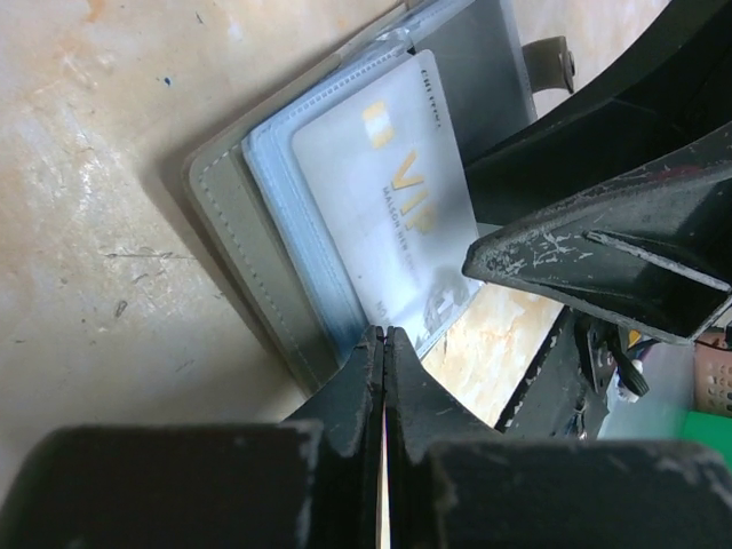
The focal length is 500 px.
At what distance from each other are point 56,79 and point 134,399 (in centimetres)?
6.3

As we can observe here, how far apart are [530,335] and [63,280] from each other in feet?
0.728

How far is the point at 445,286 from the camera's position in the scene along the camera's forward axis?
166 mm

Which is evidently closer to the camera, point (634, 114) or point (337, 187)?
point (337, 187)

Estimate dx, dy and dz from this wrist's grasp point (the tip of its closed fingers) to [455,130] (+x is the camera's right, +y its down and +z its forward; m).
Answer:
(0.026, -0.069, 0.021)

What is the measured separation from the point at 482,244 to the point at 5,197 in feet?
0.358

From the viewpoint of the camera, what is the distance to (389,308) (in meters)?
0.149

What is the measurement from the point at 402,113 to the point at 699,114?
10.3cm

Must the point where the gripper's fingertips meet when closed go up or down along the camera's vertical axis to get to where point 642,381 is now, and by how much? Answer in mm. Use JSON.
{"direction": "down", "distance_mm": 55}

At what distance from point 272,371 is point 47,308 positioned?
0.183 ft

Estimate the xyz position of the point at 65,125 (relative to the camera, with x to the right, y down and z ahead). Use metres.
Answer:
(-0.055, -0.027, 0.092)

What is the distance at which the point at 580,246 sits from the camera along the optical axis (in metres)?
0.141

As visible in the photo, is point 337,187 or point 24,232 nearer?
point 24,232

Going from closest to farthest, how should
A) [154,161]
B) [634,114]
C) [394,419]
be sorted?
[394,419] → [154,161] → [634,114]

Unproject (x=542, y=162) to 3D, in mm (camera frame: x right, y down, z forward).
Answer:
(60, -38, 166)

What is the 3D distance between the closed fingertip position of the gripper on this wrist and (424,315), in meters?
0.019

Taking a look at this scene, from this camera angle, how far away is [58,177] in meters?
0.091

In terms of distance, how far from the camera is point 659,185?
0.127 meters

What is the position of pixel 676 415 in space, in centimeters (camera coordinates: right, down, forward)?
(39.7, 18.0, 61.0)

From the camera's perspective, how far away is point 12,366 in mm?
88

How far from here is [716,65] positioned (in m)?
0.152

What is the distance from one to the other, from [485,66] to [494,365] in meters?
0.131

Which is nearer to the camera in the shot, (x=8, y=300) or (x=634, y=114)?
(x=8, y=300)

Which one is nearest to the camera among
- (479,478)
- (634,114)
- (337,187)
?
(479,478)

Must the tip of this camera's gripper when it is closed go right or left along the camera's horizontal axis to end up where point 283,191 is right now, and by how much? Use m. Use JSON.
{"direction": "left", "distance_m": 0.025}

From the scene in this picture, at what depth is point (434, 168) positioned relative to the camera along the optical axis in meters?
0.150

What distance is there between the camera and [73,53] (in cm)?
9.2
